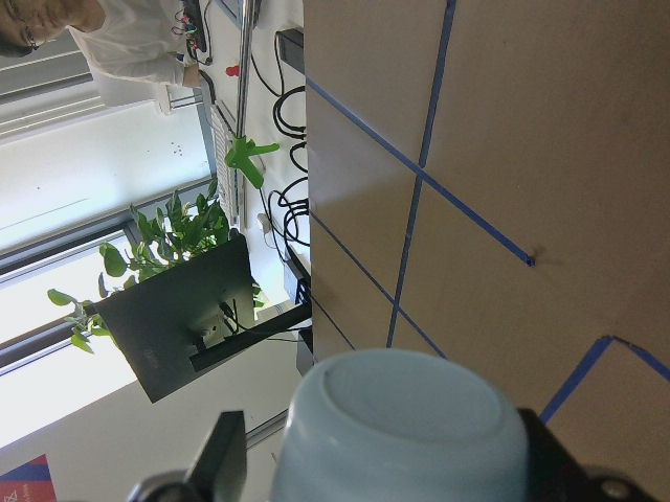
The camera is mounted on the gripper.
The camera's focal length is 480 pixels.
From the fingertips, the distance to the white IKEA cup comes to 57mm.
